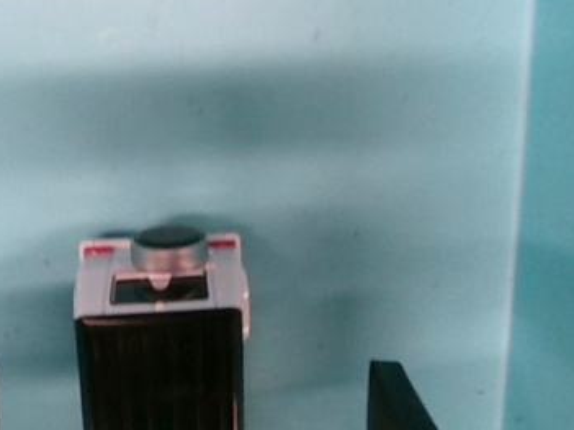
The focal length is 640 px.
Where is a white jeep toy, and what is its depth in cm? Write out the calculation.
Location: (164, 404)
Edges: (81, 382), (245, 380)
Apparent size = √((245 - 81)² + (382 - 380)²) = 164 px
Real size ≈ 4.2 cm
Distance from the camera = focal length × real size / apparent size = 640 × 4.2 / 164 = 16.4 cm
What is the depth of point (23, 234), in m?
0.204
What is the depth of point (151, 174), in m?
0.204
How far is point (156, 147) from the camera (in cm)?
20.3
